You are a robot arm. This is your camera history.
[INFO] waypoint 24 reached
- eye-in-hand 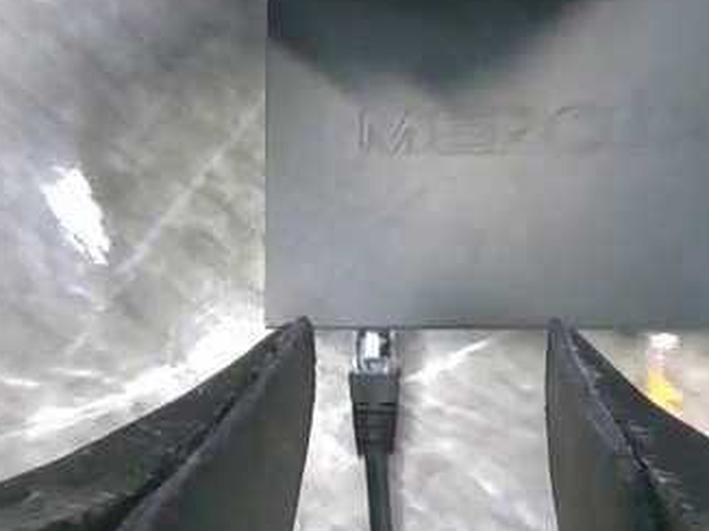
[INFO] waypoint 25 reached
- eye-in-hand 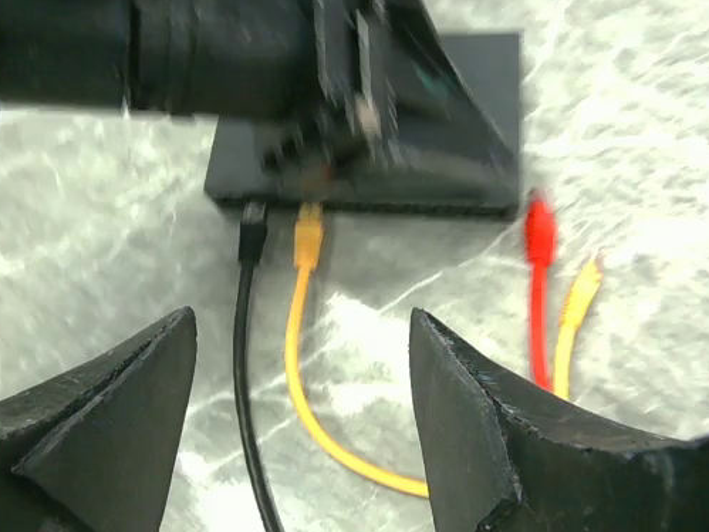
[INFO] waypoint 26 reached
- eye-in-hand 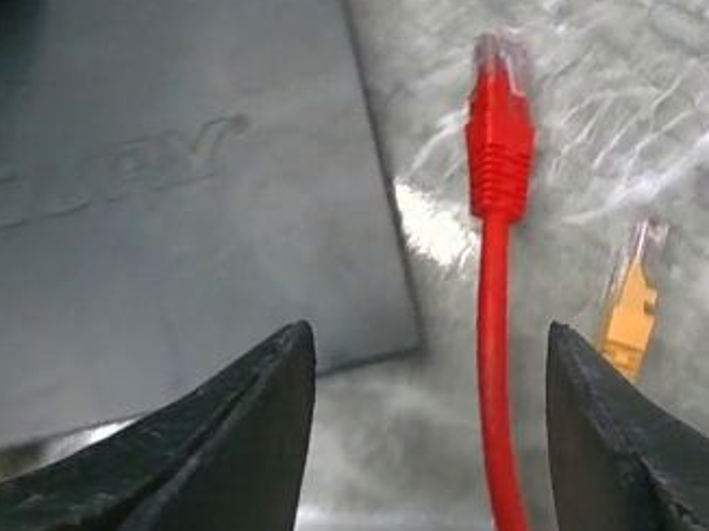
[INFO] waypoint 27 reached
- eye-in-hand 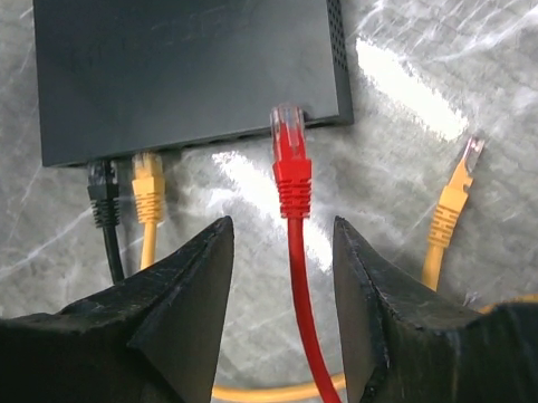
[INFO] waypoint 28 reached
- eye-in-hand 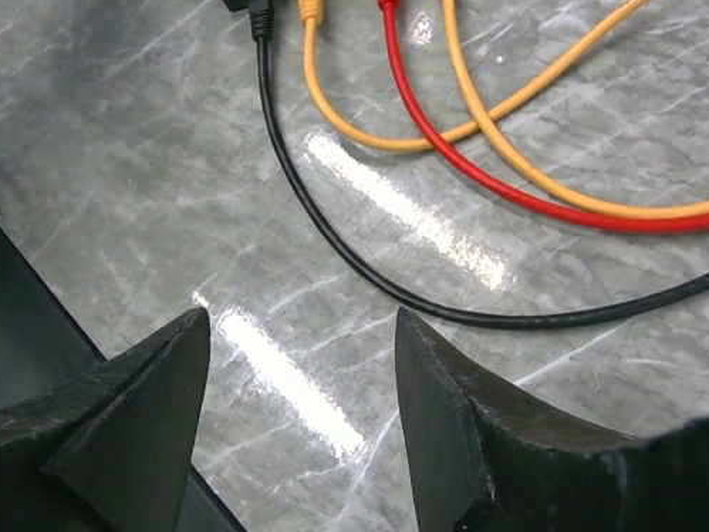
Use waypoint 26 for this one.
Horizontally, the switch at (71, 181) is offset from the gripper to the left.
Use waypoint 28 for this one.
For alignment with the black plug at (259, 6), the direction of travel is left.
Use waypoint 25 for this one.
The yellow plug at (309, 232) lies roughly 14 centimeters from the fingertips.
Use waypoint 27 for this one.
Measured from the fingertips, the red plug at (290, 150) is 3 centimeters away.
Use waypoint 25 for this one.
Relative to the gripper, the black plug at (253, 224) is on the left.
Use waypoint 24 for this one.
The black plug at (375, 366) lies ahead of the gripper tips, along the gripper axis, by 4 centimeters.
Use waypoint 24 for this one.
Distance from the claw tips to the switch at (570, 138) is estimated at 9 centimeters.
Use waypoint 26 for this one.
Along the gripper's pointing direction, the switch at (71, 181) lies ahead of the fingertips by 4 centimeters.
